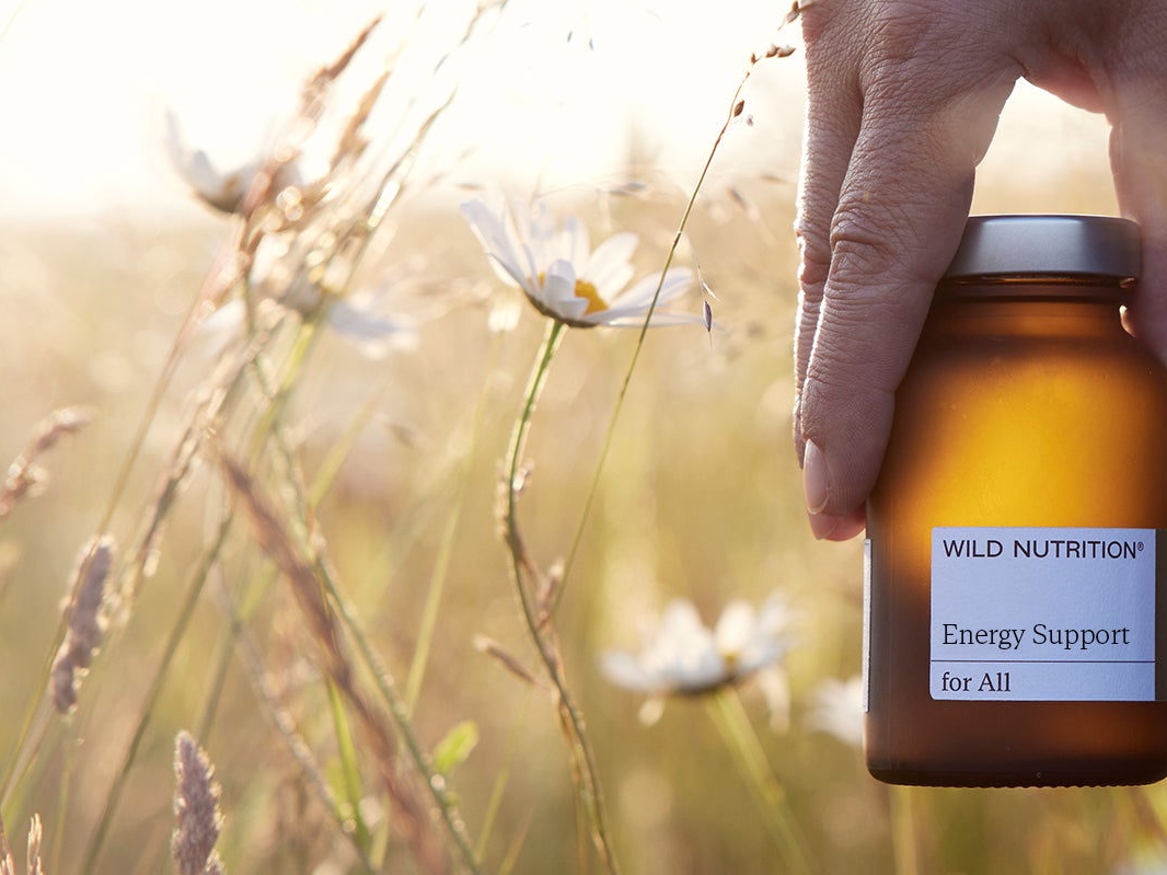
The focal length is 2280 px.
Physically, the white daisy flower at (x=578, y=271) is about 56 millimetres in length.
